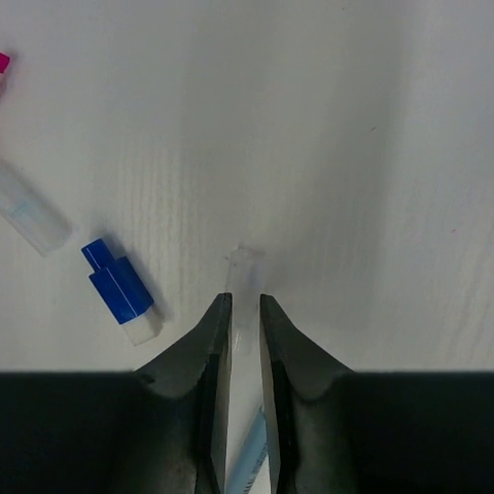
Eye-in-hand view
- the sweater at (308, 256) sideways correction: Not in frame.
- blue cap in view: Yes.
